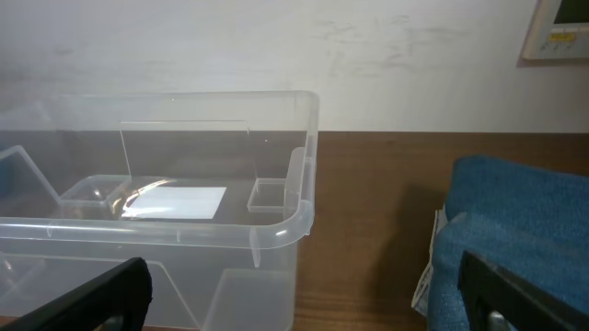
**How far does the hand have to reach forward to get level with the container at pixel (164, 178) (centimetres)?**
34.1 cm

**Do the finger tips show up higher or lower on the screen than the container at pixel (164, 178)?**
lower

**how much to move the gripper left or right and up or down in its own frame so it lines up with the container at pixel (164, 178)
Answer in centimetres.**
20.2 cm left; 14.3 cm down

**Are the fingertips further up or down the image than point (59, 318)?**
up

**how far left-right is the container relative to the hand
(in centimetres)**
20.2 cm left

